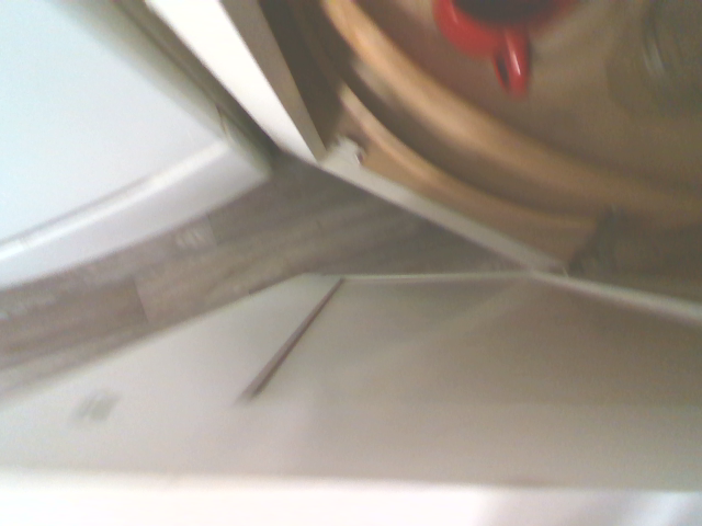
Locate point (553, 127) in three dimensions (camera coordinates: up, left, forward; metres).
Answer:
(0.090, -0.138, 0.460)

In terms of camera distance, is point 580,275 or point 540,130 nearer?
point 540,130

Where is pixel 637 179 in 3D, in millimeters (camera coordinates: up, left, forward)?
(53, -193, 455)

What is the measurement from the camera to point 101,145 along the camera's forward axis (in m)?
0.483

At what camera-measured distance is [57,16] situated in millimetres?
312

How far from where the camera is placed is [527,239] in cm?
80.9

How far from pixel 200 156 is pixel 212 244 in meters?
0.321

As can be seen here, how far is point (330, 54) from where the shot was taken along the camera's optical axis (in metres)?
0.750

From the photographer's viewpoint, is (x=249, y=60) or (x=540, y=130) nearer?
(x=249, y=60)

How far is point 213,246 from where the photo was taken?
90.7 cm

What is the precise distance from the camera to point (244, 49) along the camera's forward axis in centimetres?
35.5

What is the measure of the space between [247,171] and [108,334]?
0.359 m

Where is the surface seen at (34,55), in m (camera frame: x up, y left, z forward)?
(0.100, 0.157, 0.332)

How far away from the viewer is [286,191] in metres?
0.899

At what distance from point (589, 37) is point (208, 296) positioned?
0.625 metres

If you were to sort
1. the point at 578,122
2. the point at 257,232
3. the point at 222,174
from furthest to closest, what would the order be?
the point at 257,232
the point at 222,174
the point at 578,122

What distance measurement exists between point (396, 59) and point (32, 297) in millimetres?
700

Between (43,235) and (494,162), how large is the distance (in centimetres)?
41.4

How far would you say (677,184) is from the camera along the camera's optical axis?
46.2cm

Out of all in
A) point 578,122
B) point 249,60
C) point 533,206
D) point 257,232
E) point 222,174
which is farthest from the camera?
point 257,232

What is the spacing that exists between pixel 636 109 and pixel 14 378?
2.818 feet

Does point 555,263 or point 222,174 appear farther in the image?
point 555,263

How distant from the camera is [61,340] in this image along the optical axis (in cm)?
92.5
